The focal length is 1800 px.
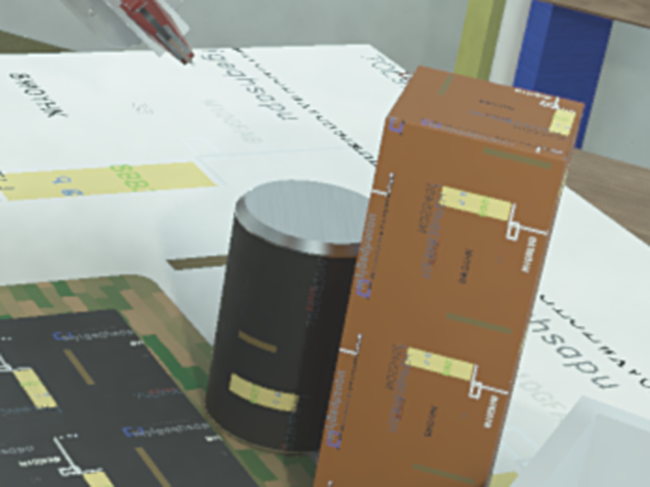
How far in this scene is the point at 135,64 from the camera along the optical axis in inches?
49.79

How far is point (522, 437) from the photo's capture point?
34.75 inches

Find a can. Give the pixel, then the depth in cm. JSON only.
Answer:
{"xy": [284, 314], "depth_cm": 79.1}

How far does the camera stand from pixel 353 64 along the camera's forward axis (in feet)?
4.40

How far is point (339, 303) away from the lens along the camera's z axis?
790 mm

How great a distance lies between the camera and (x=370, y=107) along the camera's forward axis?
1264 millimetres

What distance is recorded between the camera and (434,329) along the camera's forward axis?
713 mm

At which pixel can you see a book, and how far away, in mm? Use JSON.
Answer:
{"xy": [12, 450], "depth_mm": 744}

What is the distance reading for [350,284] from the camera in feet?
2.59
